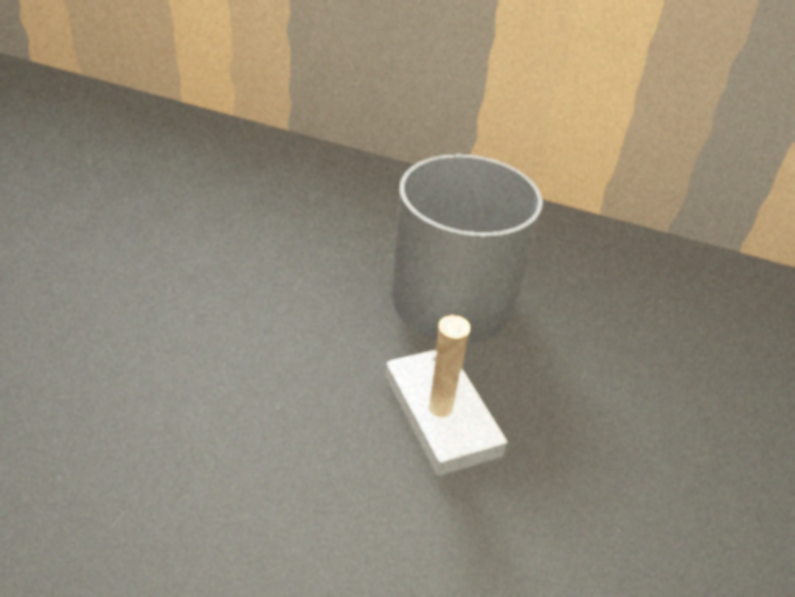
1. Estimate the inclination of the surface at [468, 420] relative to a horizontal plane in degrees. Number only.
0
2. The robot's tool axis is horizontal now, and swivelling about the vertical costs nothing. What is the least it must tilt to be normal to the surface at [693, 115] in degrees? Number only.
0
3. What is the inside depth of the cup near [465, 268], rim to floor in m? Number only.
0.092
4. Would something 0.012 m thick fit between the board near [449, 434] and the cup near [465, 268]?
Yes.
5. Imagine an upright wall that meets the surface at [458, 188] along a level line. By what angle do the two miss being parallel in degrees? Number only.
0
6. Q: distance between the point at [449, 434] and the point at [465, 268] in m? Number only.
0.107
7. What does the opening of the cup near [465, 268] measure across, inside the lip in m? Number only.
0.091
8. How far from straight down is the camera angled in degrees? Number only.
49
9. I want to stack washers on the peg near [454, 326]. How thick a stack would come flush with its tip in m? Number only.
0.070
